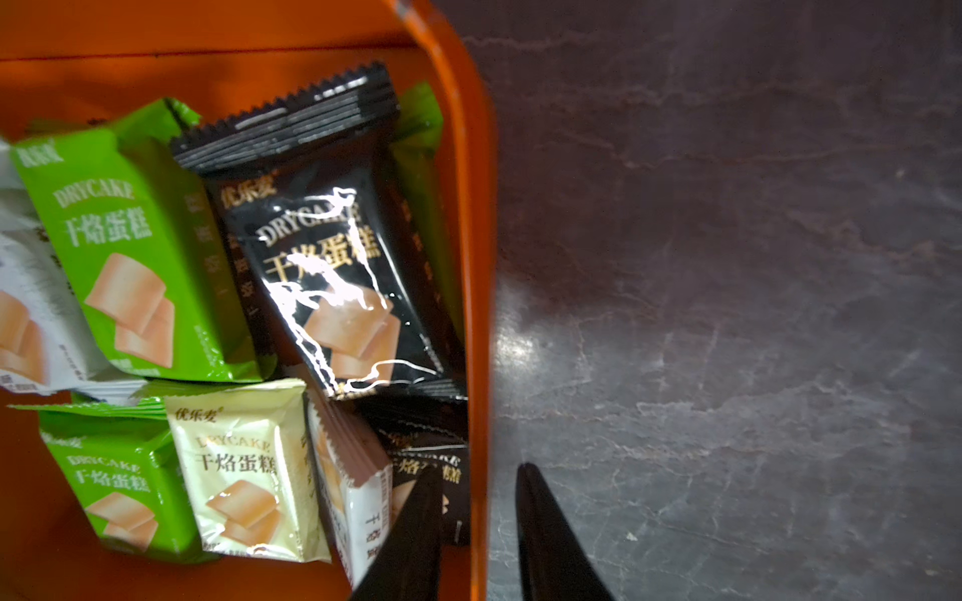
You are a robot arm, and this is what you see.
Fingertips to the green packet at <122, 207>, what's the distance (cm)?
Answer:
I estimate 11.6cm.
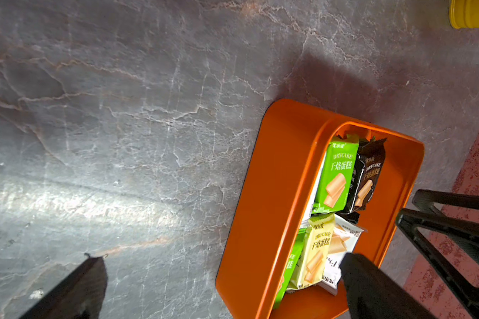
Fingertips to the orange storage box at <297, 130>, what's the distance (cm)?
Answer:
I estimate 11.2cm.
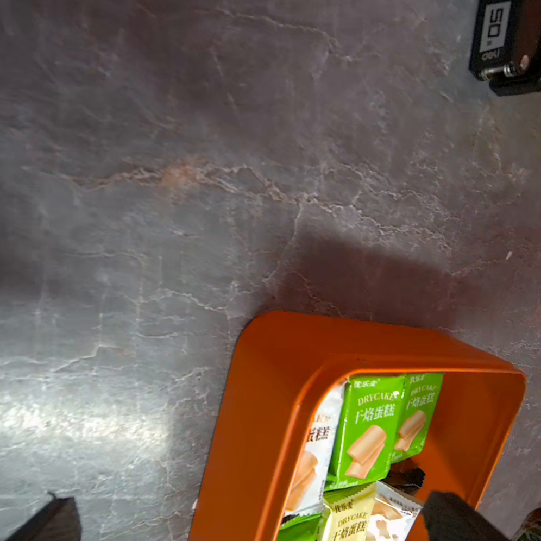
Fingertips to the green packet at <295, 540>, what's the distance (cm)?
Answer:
I estimate 13.4cm.
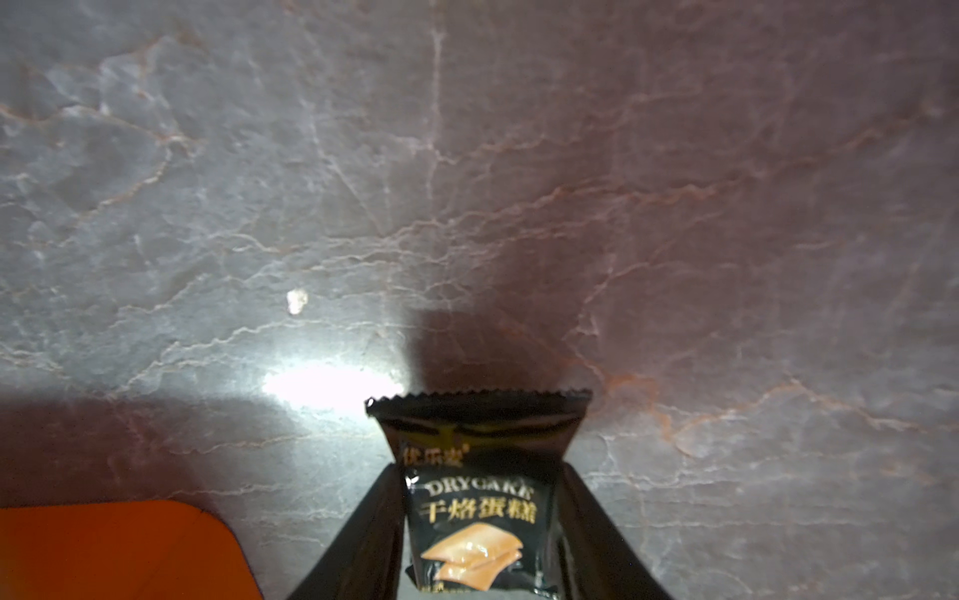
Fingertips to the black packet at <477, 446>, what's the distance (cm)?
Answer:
I estimate 1.5cm.
